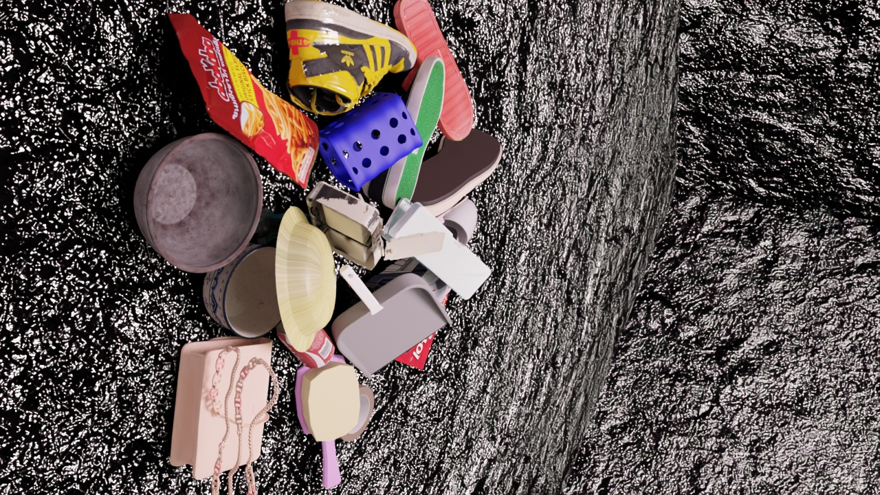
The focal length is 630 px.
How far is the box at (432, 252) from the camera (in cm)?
97.4
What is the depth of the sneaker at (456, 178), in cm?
112.6
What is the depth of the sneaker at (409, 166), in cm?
95.3
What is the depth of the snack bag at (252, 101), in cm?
69.2
